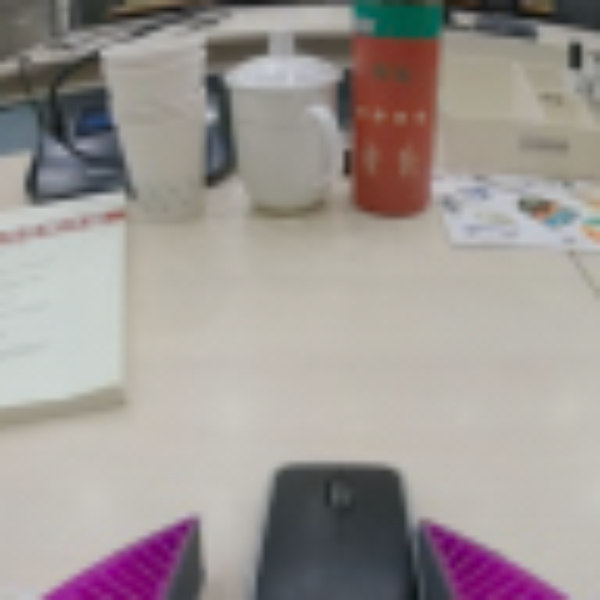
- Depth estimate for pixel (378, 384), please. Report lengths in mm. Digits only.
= 273
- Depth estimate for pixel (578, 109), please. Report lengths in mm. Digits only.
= 494
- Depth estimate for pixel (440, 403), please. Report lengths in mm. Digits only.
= 260
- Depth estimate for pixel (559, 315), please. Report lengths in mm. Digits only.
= 316
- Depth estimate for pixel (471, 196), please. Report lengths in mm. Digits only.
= 453
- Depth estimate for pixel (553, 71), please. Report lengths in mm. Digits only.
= 519
